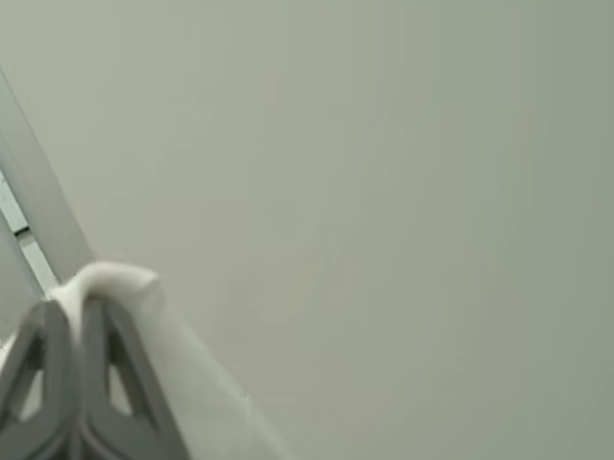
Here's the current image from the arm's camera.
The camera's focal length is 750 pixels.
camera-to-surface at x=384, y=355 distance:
488 millimeters.
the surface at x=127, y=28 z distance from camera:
456 millimeters.
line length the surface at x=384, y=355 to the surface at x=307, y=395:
52 millimeters.
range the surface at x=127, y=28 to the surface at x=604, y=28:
261 millimeters.
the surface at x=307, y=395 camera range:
487 millimeters.
